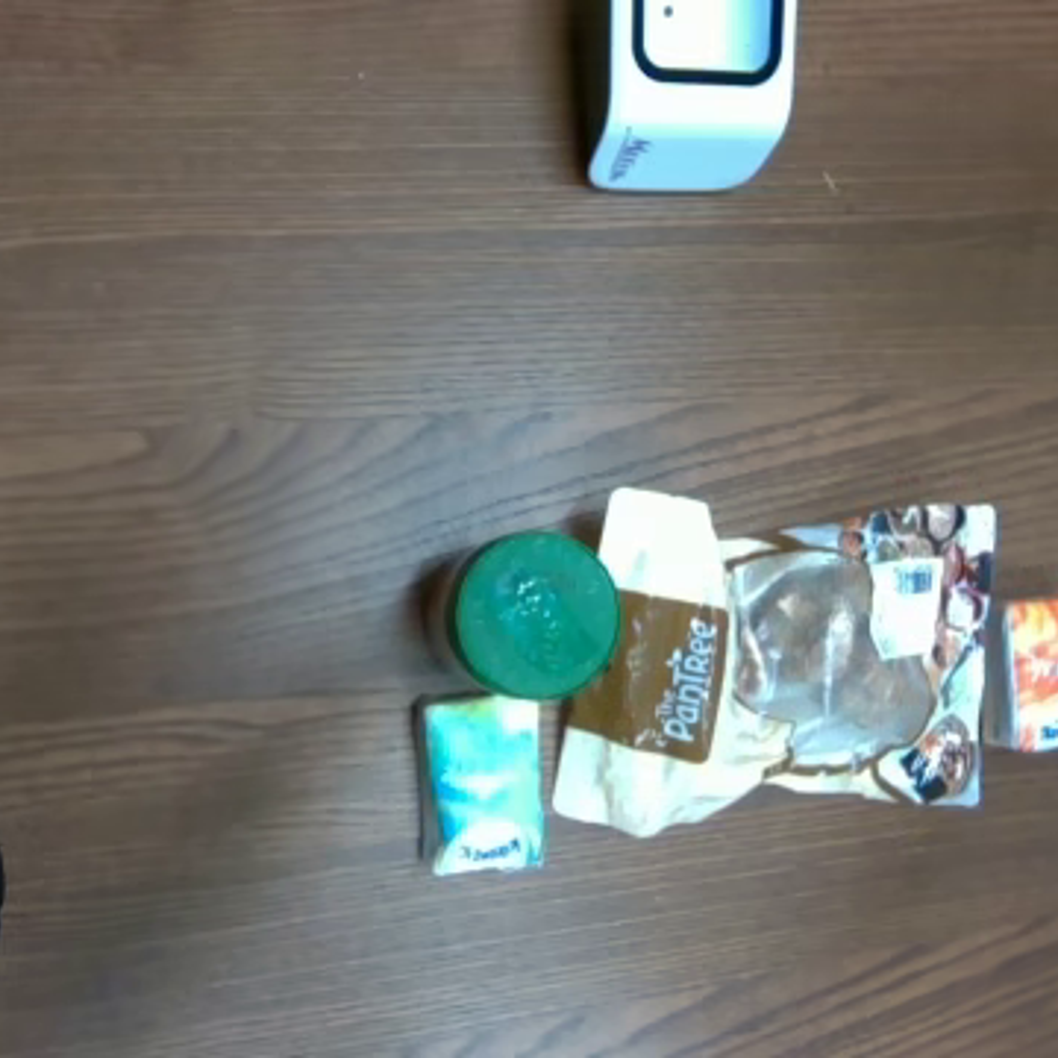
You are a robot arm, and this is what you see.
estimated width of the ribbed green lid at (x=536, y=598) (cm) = 6.6
